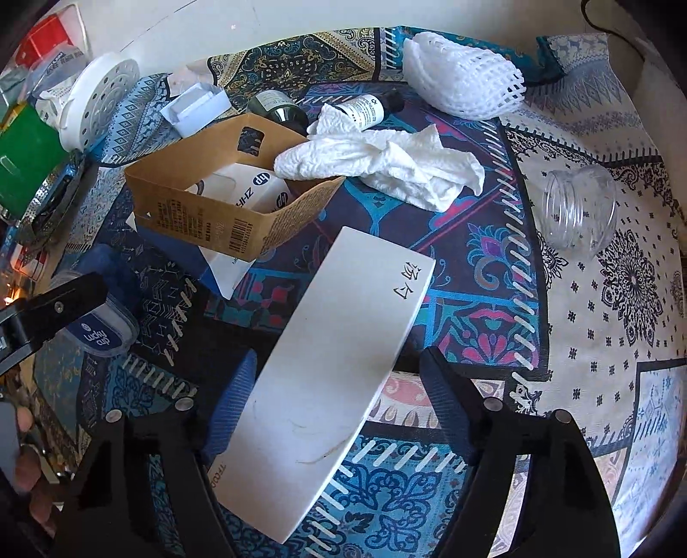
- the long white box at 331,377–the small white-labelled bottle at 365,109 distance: 169 mm
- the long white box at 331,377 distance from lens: 99 mm
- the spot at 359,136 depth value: 123 mm
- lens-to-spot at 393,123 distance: 173 mm
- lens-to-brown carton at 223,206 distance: 87 mm
